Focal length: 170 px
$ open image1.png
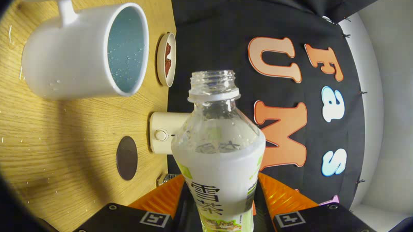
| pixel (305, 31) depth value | 87.8 centimeters |
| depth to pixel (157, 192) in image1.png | 11.1 centimeters |
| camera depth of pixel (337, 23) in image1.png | 101.3 centimeters |
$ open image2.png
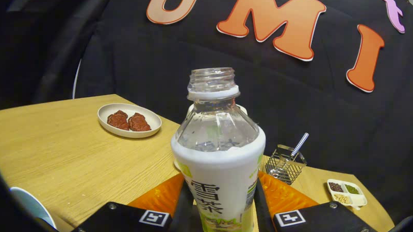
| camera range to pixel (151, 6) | 58.8 centimeters |
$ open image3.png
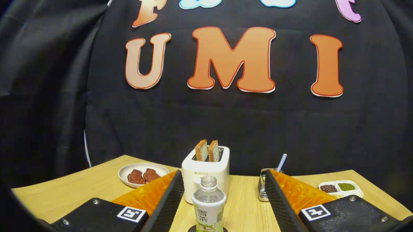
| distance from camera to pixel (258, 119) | 60.5 centimeters |
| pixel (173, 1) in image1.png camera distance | 76.2 centimeters |
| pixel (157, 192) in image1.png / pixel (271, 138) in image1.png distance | 68.2 centimeters |
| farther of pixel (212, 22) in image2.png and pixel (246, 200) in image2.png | pixel (212, 22) in image2.png |
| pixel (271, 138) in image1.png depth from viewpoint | 70.8 centimeters |
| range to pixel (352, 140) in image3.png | 49.7 centimeters |
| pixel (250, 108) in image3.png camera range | 61.0 centimeters |
